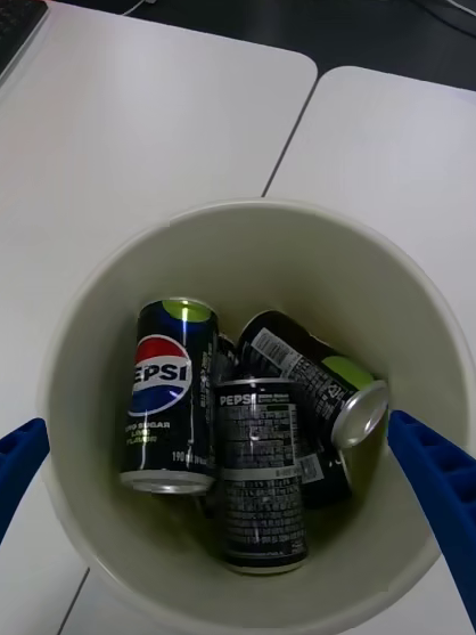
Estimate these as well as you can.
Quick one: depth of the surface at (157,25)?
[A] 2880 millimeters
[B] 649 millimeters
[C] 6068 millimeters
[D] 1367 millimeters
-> B
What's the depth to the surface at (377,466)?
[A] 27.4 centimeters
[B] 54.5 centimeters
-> A
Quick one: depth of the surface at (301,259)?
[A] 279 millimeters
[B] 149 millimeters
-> A
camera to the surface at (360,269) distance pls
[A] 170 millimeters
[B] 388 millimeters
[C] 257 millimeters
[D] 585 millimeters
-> C
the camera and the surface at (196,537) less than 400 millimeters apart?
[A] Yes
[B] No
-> A
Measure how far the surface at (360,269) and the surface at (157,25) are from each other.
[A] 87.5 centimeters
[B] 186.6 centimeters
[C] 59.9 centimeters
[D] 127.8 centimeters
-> C
